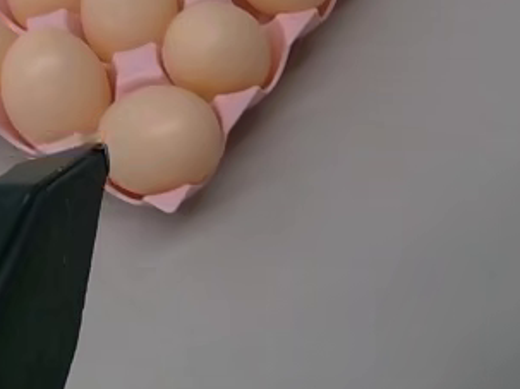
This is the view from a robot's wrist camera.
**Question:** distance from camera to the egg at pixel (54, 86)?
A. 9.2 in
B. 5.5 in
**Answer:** A.

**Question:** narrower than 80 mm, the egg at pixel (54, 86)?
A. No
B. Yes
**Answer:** B.

